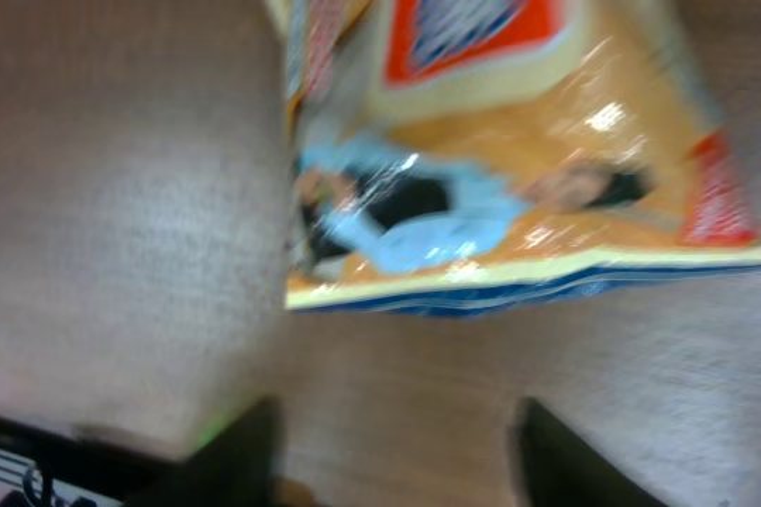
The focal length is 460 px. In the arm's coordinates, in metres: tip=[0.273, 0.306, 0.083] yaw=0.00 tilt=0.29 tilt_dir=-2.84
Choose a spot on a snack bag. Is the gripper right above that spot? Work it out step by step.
Snack bag: at (515, 164)
Spot straight below the gripper: (440, 298)
Offset right in the picture ≈ 0.016 m
Offset up in the picture ≈ 0.047 m
Picture right, in the arm's axes = (cos(yaw), sin(yaw)) = (cos(0.00), sin(0.00)) = (1.000, 0.000)
Picture up, in the arm's axes = (-sin(yaw), cos(yaw)) = (0.000, 1.000)
Move = offset right · picture right + offset up · picture up = 0.016 · (1.000, 0.000) + 0.047 · (0.000, 1.000) = (0.016, 0.047) m
Target = tip + move = (0.273, 0.306) + (0.016, 0.047) = (0.289, 0.353) m
Length of the move = √(0.016² + 0.047²) = 0.050 m
Lined up (within 0.02 m)? 0.050 ≥ 0.02, so no
